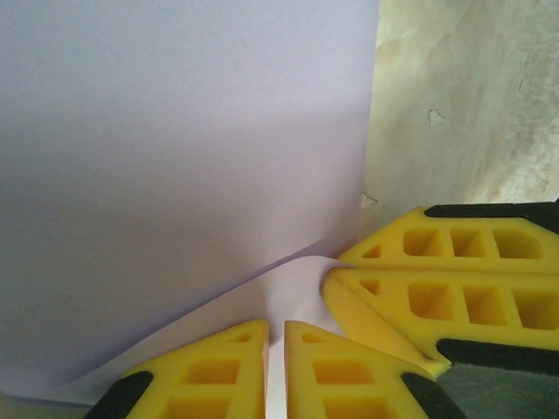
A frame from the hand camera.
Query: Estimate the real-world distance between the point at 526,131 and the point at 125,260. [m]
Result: roughly 0.282 metres
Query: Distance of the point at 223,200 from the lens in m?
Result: roughly 0.077 metres
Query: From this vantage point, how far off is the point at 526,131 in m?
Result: roughly 0.242 metres
